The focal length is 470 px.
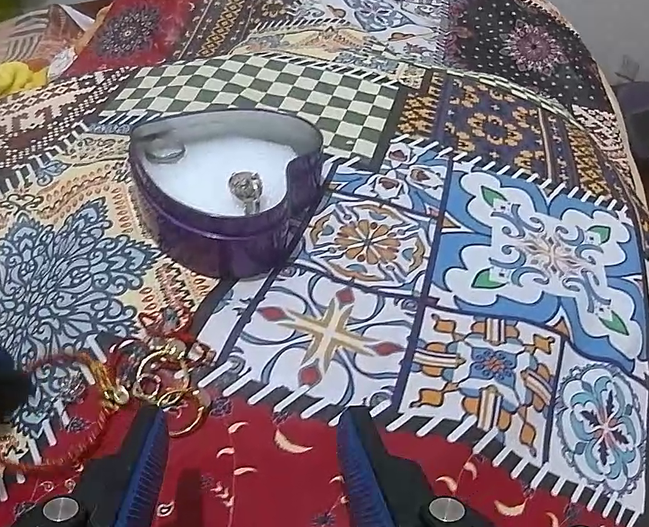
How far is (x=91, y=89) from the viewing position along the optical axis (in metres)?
0.34

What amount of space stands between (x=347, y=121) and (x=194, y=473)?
243mm

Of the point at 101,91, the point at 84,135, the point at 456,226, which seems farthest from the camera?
the point at 101,91

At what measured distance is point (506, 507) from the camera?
13.2cm

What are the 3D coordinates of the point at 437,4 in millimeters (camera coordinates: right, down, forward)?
(193, -411, 664)

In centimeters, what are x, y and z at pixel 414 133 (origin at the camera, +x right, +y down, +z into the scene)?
(6.2, -8.8, 30.9)

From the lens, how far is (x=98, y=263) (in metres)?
0.20

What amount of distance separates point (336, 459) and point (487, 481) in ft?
0.17

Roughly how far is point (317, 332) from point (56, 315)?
4.51 inches

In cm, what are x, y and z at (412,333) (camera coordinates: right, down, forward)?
(3.6, 2.8, 19.0)

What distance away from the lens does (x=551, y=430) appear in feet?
0.53

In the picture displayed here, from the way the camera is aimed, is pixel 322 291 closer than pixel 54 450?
No

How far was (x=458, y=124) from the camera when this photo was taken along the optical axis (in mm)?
324

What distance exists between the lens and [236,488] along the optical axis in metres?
0.13

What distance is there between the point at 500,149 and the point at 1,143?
0.35 metres

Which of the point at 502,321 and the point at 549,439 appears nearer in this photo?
the point at 549,439

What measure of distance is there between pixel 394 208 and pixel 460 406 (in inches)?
5.09

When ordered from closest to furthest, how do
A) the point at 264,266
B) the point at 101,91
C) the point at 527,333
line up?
1. the point at 527,333
2. the point at 264,266
3. the point at 101,91

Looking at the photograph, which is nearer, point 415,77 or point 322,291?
point 322,291

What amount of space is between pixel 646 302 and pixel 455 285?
125 millimetres

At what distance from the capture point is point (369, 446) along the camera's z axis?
3.88 inches

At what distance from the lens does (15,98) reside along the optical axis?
1.077 ft

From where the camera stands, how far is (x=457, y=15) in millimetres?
652
